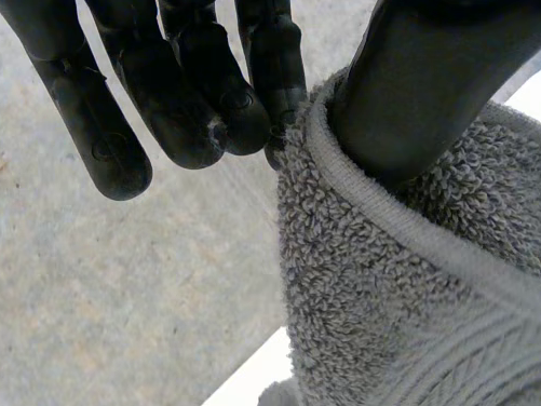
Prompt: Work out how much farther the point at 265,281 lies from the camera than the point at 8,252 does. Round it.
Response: Estimated 12 cm.

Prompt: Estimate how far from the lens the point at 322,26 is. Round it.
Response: The point at 322,26 sits about 70 cm away.

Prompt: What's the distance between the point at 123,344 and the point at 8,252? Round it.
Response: ~18 cm

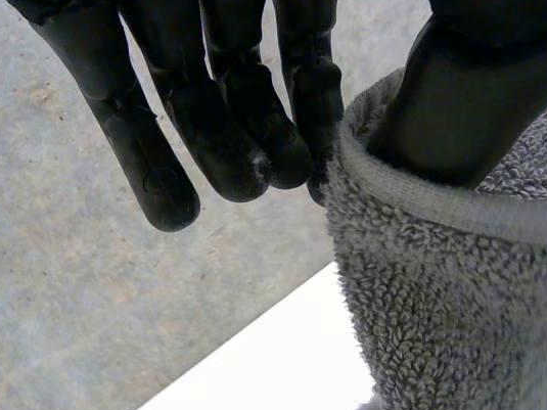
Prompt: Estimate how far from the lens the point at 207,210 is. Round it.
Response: The point at 207,210 sits about 58 cm away.

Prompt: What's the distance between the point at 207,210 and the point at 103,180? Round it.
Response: ~14 cm

